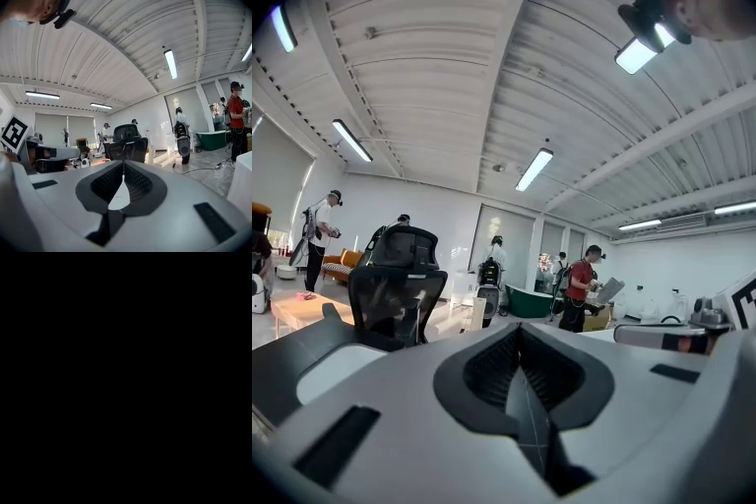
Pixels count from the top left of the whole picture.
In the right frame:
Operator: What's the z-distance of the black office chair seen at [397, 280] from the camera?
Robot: 0.55 m
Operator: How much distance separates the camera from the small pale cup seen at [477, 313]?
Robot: 0.52 m
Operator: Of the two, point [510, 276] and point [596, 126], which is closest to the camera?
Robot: point [596, 126]
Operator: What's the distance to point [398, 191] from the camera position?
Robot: 3.15 m
